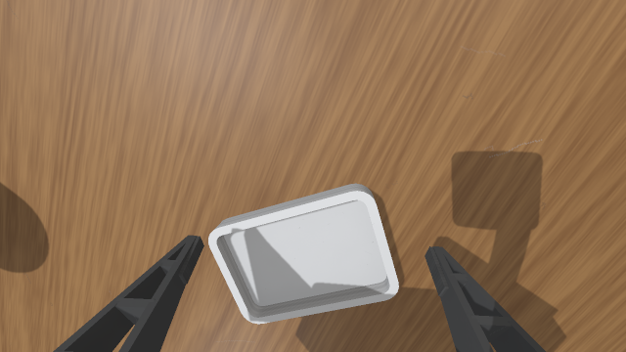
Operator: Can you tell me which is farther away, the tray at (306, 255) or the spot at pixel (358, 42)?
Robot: The tray at (306, 255)
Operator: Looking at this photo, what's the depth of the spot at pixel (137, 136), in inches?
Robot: 5.6 inches
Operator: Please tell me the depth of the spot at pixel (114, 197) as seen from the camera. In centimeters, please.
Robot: 15.6 centimeters
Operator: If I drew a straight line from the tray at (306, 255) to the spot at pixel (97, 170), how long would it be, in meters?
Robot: 0.137 meters
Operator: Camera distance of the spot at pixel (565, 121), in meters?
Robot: 0.119 meters
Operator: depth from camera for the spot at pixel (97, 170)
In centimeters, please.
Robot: 15.2 centimeters
